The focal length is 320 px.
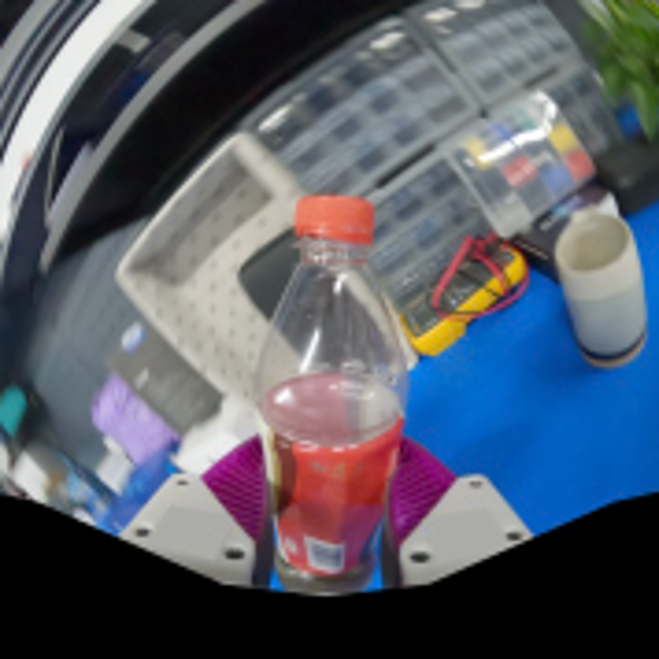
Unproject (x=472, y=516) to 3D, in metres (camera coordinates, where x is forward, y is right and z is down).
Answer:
(0.075, 0.041, 0.055)

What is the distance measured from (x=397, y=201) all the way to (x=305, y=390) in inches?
14.41

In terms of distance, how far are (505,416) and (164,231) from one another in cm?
44.2

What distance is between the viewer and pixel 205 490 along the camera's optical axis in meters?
0.09

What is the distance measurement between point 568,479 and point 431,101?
43.6cm

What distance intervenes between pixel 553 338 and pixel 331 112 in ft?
1.21

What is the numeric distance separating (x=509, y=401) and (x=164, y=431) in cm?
56.1

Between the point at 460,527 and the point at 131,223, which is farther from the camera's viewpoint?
the point at 131,223

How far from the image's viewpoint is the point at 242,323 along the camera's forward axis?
0.47 m

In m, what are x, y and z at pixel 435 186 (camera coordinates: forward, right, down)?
(0.382, 0.140, -0.186)

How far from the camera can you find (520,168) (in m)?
0.31

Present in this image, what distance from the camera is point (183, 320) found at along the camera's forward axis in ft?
1.42

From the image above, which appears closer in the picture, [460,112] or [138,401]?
[460,112]

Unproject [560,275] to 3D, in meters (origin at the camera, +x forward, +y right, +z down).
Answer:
(0.194, 0.174, -0.036)

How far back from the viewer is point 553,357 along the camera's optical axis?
255 mm

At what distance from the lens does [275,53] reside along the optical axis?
0.33m

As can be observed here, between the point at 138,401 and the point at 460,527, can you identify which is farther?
the point at 138,401

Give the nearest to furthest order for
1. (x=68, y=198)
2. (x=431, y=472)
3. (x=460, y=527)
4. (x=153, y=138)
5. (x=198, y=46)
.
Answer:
(x=460, y=527) → (x=431, y=472) → (x=198, y=46) → (x=68, y=198) → (x=153, y=138)

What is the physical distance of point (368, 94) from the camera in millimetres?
327

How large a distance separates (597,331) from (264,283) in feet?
1.09

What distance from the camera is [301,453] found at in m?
0.10

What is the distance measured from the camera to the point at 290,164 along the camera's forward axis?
1.240ft

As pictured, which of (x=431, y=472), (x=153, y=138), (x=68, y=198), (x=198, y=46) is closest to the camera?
(x=431, y=472)
